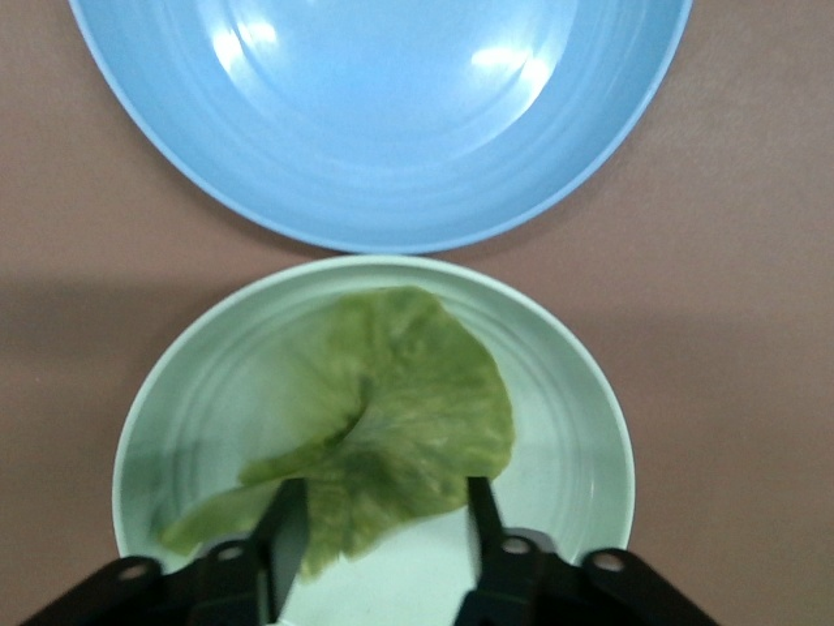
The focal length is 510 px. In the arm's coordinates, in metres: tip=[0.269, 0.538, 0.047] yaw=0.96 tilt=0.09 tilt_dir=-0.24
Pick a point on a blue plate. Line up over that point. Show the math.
Blue plate: pixel (378, 118)
Going straight down, the gripper lands at: (388, 452)
Error right in the image ≈ -0.001 m
Error up in the image ≈ 0.125 m
Image right, in the arm's axes = (cos(yaw), sin(yaw)) = (cos(0.96), sin(0.96)) = (0.574, 0.819)
Image up, in the arm's axes = (-sin(yaw), cos(yaw)) = (-0.819, 0.574)
Move = error right × image right + error up × image up = -0.001 × (0.574, 0.819) + 0.125 × (-0.819, 0.574) = (-0.103, 0.071) m
Target = tip + move = (0.269, 0.538) + (-0.103, 0.071) = (0.166, 0.609) m
Length of the move = √((-0.103)² + 0.071²) = 0.125 m
Lined up before the move (within 0.02 m)? 0.125 ≥ 0.02, so no
